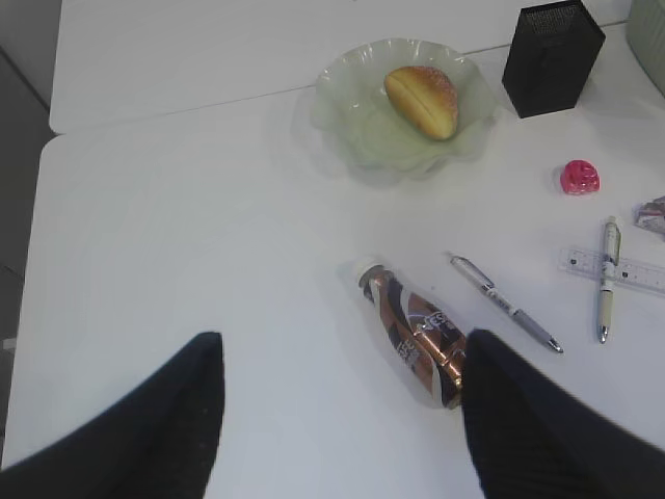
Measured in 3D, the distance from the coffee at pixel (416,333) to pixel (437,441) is 0.099 m.
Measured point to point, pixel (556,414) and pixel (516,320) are 0.456 m apart.
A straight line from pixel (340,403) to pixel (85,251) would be 0.347 m long.
